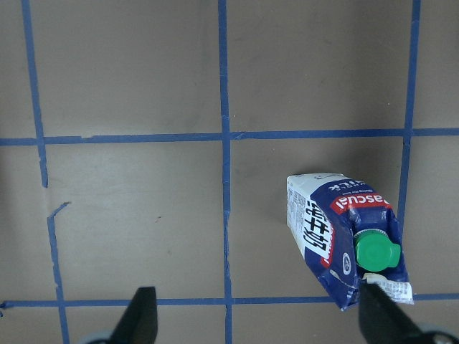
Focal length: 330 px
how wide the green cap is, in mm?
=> 36 mm
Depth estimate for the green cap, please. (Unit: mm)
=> 264 mm
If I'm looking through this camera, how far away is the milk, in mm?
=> 282 mm
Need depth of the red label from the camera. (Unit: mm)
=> 284 mm
